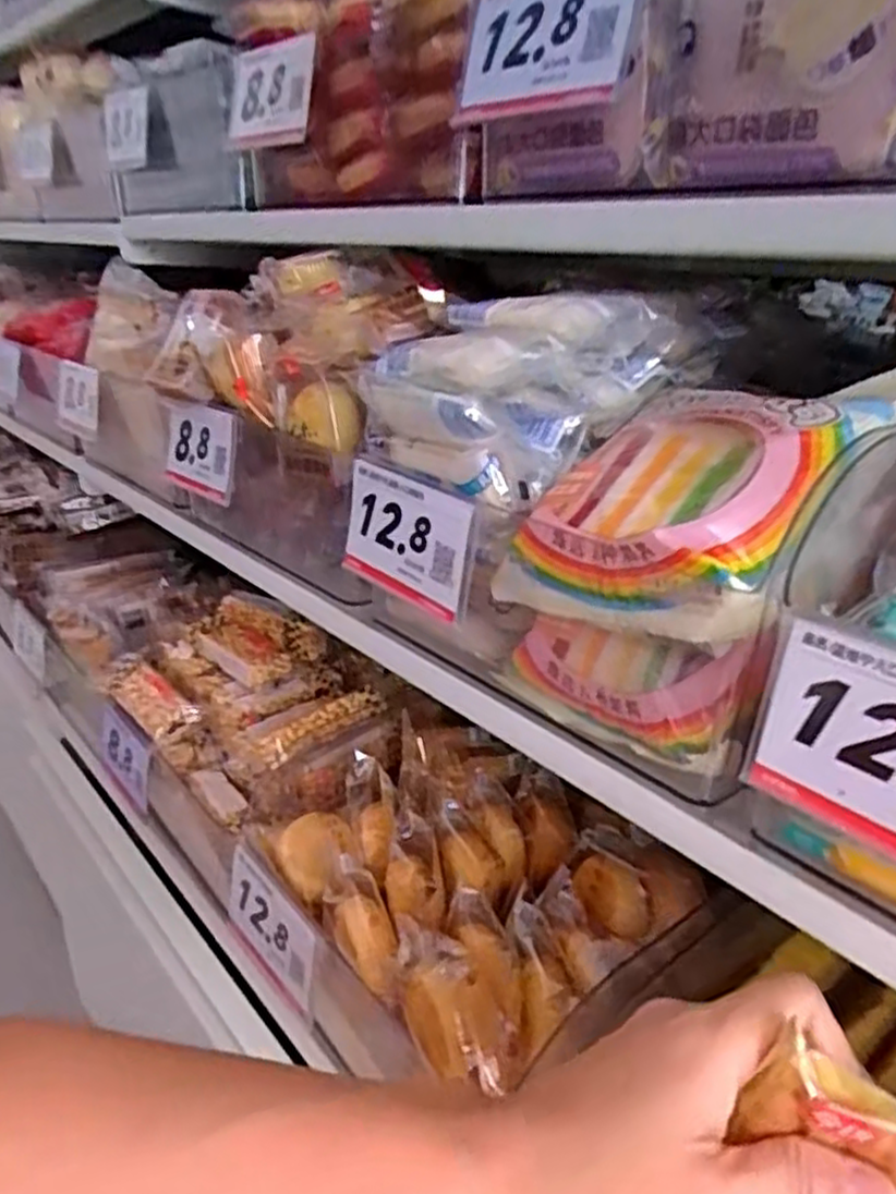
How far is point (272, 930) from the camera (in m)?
0.472
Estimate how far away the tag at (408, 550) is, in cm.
40.9
